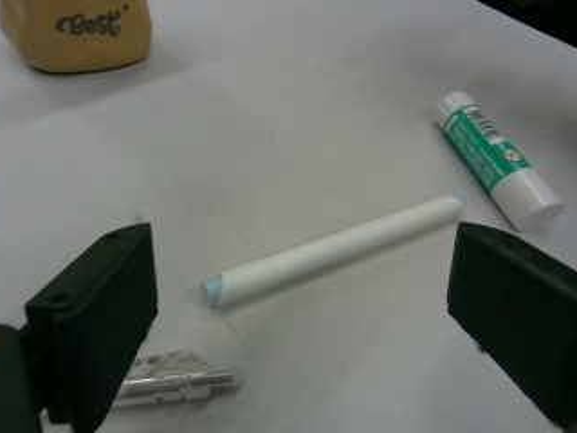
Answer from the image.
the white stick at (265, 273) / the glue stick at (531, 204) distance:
15 centimetres.
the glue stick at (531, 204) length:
10 centimetres.
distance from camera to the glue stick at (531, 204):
21 centimetres.
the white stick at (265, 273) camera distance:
16 centimetres.
